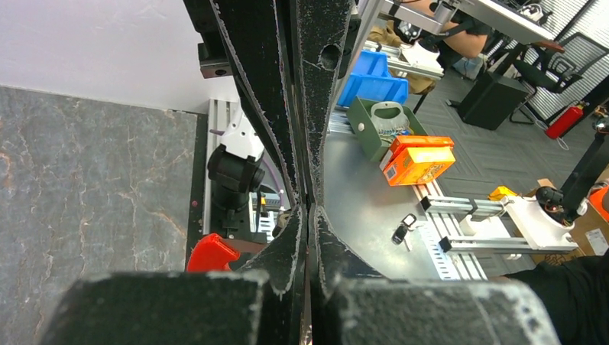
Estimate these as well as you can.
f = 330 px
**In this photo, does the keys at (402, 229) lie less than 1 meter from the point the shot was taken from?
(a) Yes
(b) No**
a

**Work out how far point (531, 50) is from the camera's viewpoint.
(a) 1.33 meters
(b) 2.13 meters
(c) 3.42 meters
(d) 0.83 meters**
c

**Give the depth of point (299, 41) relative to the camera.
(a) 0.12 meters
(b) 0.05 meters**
a

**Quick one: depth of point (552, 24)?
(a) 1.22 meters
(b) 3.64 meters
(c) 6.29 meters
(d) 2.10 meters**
b

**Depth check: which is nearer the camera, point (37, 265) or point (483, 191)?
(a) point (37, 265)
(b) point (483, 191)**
a

